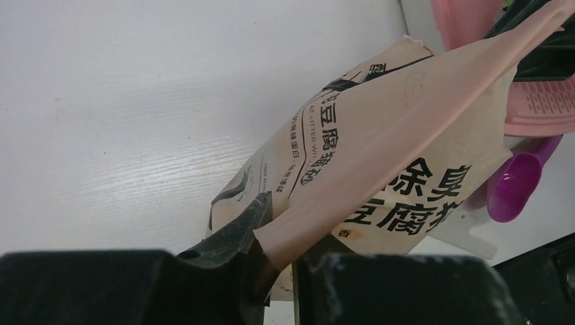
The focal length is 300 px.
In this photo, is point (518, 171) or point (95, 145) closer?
point (95, 145)

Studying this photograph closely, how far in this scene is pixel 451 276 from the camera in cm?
3.2

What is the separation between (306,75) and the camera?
358 millimetres

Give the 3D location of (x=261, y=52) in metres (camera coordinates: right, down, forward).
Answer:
(-0.035, -0.134, 0.346)

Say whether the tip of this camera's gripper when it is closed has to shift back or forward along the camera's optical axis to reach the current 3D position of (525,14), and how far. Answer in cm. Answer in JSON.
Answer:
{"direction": "forward", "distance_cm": 3.9}

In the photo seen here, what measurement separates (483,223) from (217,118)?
0.376m

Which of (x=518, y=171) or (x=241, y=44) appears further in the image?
(x=518, y=171)

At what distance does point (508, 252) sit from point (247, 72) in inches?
16.75

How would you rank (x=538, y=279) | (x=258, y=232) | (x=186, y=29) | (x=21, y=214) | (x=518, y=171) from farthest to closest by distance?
(x=538, y=279) → (x=518, y=171) → (x=186, y=29) → (x=21, y=214) → (x=258, y=232)

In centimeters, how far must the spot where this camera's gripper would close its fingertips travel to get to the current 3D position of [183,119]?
20.6

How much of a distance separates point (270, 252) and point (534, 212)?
49.4 cm

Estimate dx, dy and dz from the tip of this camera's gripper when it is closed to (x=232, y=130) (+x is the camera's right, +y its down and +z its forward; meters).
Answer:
(-0.060, -0.056, 0.174)

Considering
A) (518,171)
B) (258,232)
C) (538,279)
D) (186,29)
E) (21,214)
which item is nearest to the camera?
(258,232)

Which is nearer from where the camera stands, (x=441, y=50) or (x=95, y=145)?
(x=95, y=145)

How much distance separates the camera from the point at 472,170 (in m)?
0.150

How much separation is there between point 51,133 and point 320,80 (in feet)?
0.940

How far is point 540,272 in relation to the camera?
1.355ft

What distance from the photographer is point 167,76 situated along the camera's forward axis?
313 millimetres

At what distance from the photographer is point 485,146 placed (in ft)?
0.467

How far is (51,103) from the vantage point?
28.0 cm

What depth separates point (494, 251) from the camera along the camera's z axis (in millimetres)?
397

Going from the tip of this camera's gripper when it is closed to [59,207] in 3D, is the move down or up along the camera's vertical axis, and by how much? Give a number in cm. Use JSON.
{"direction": "down", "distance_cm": 2.2}

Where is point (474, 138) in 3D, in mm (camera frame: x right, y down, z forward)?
(86, -13, 137)

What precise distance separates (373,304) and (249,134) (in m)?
0.308

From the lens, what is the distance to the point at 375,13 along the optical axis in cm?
39.9

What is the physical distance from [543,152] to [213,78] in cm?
42.8

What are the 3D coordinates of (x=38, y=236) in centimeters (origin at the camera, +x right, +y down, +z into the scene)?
(-22.8, 6.4, 26.2)
